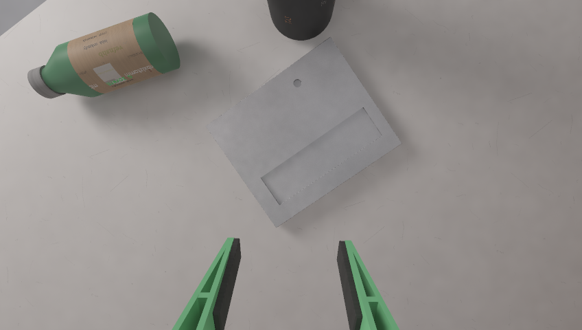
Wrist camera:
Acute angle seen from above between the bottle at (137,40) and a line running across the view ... 17 deg
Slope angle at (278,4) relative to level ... 90 deg
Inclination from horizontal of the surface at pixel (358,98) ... 0 deg
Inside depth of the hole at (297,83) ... 4 mm
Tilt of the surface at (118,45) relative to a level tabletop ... 7 deg
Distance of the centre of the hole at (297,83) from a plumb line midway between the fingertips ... 111 mm
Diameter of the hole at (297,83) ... 8 mm
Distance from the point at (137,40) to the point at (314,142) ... 190 mm
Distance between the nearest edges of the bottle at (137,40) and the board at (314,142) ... 62 mm
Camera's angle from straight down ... 4 deg
